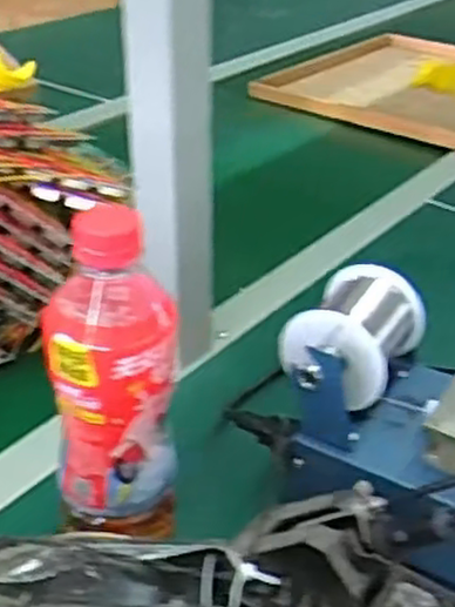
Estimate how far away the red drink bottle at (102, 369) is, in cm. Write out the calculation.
Edges: (108, 202), (108, 532)
Physical size ≈ 17.4 cm
Apparent size = 532 - 202 = 330 px
Focal length ≈ 850 px
Depth = focal length × physical size / apparent size = 850 × 17.4 / 330 = 44.8 cm
